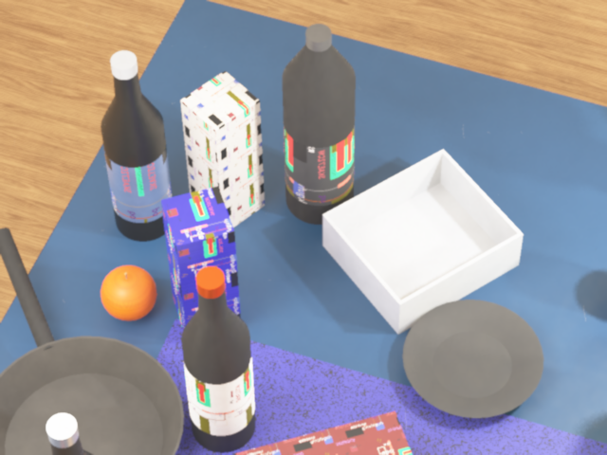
Could you estimate how far the box at (199, 246) is from the camera?
A. 2.1 meters
B. 1.0 meters
=> A
Estimate depth: the bottle at (135, 154).
A. 2.2 meters
B. 3.4 meters
C. 5.5 meters
=> A
Find the depth of the bin at (421, 240).
A. 4.6 meters
B. 9.3 meters
C. 2.3 meters
D. 18.7 meters
=> C
